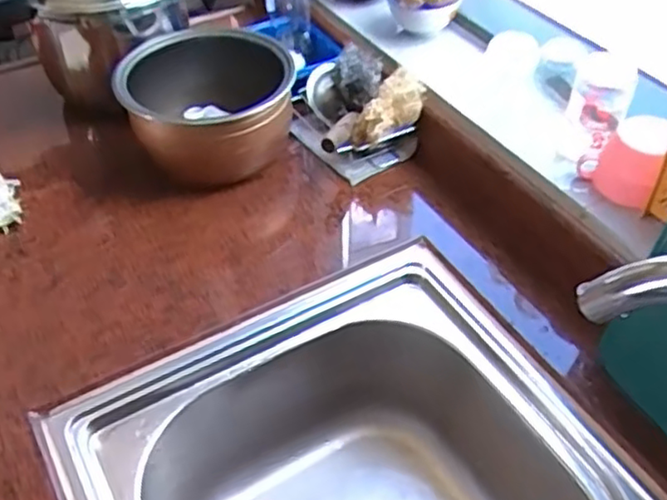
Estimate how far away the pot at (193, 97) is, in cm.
79.6
